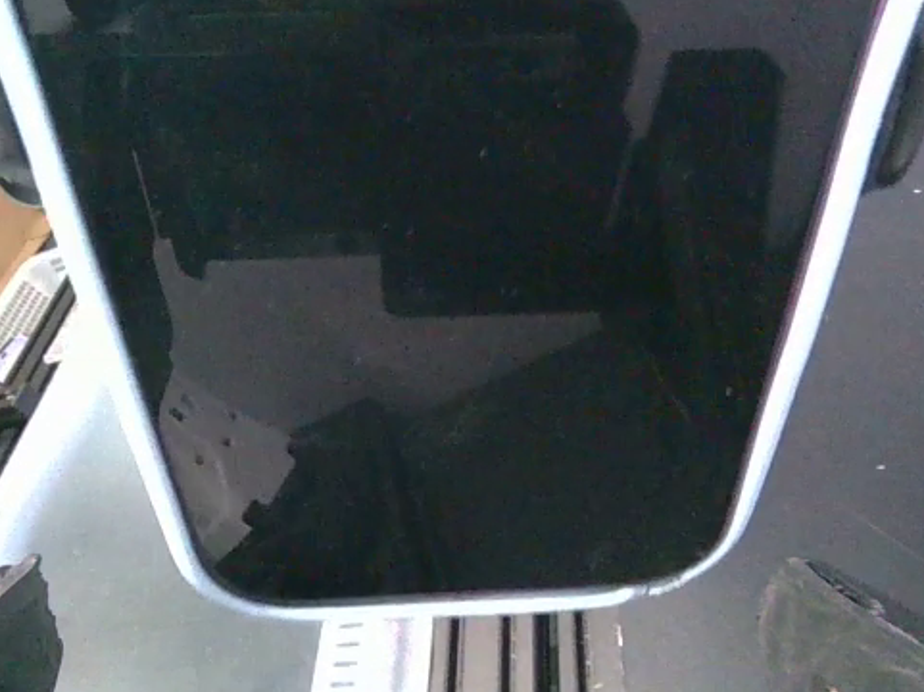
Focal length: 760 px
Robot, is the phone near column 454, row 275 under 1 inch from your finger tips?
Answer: Nope.
